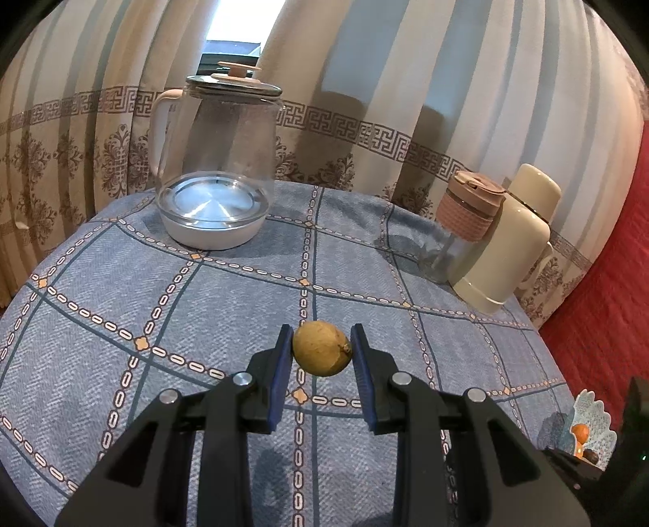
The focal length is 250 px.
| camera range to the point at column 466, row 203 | 0.286 m |
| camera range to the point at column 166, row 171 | 0.264 m |
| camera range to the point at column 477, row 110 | 0.347 m |
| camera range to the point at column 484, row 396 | 0.062 m |
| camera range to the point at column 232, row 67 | 0.184 m |
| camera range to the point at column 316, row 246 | 0.335 m |
